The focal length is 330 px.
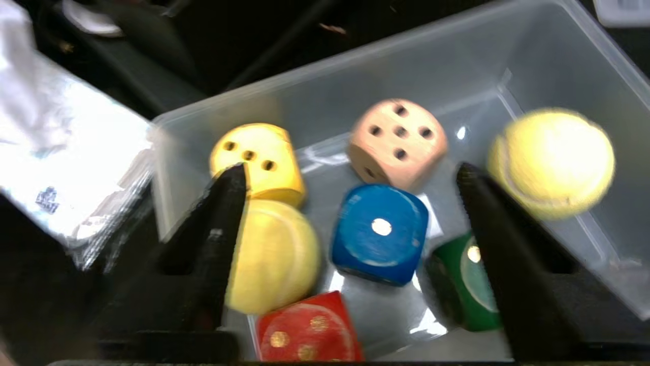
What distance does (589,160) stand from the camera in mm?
182

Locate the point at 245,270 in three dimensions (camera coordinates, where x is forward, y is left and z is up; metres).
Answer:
(0.185, 0.042, -0.046)

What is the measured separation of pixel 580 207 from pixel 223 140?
0.724ft

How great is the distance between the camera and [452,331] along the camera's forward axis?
220 mm

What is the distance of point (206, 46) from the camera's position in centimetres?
24.7

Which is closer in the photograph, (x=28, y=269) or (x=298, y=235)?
(x=298, y=235)

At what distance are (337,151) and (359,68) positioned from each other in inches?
2.91

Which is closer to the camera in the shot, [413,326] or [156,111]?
[413,326]

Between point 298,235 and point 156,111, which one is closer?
point 298,235

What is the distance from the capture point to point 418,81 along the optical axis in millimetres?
242

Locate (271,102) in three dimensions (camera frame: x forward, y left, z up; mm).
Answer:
(221, 34, 55)

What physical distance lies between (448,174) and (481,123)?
0.050 meters

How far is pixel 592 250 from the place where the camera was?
224mm

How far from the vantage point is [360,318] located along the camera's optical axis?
22.8cm

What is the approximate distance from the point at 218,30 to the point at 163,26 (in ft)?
0.125

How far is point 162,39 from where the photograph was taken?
0.249 meters

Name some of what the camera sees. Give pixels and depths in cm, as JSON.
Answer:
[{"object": "translucent frosted plastic box", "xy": [457, 66], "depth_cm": 24.0}, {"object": "pale tan wooden die", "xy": [398, 142], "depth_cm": 21.5}]

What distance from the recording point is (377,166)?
0.711 ft
